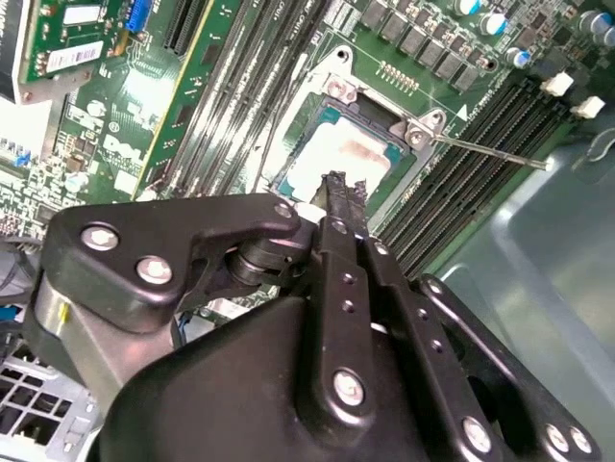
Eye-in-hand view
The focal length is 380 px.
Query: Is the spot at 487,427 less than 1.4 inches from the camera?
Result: No.
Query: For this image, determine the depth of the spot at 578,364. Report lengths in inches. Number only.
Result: 5.5
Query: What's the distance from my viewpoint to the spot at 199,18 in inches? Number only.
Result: 6.5
